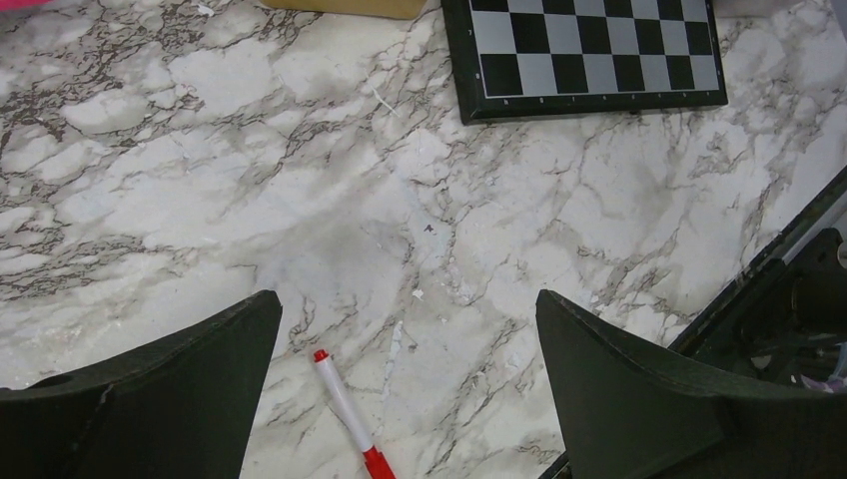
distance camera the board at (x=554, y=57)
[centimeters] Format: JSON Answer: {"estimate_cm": 33.5}
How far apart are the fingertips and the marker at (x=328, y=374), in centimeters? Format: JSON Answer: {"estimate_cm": 14.8}
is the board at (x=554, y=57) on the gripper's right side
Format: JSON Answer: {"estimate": true}
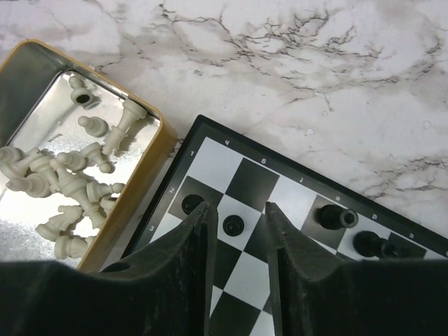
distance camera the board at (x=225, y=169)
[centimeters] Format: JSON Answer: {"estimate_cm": 23.2}
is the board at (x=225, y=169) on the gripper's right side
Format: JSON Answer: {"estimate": false}
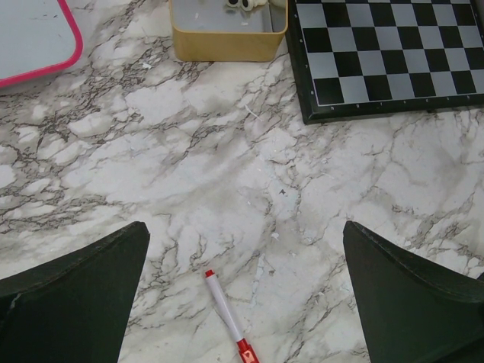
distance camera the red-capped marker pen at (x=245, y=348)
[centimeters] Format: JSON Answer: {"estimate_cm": 30.7}
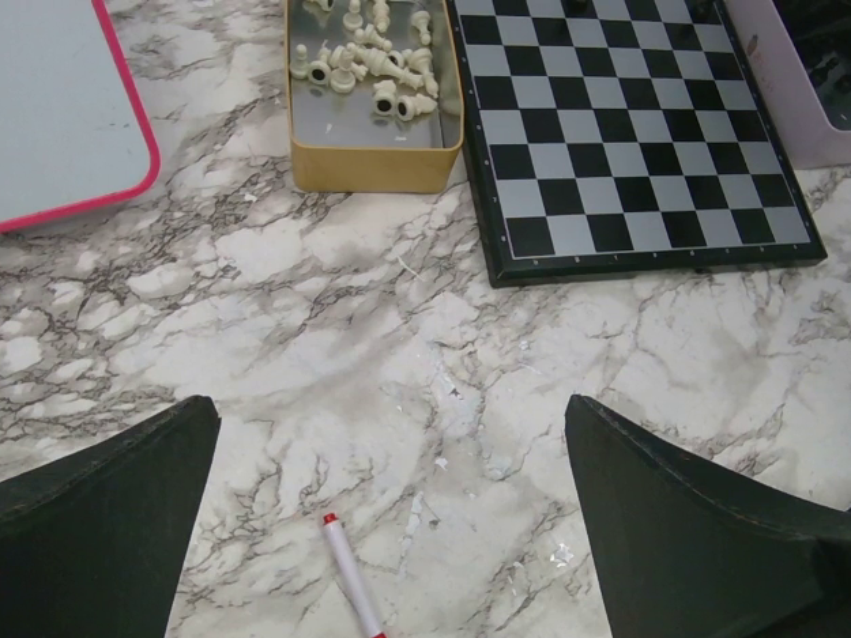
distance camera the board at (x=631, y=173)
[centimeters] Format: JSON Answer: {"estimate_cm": 45.7}
